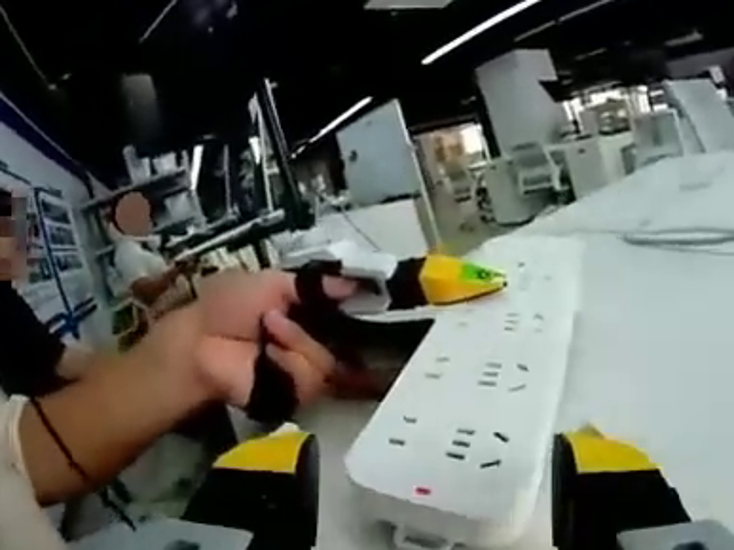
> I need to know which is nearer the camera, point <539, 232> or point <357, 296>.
Point <357, 296>
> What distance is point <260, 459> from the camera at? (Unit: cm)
9 centimeters
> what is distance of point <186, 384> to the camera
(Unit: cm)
23 centimeters
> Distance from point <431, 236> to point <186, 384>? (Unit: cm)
225 centimeters
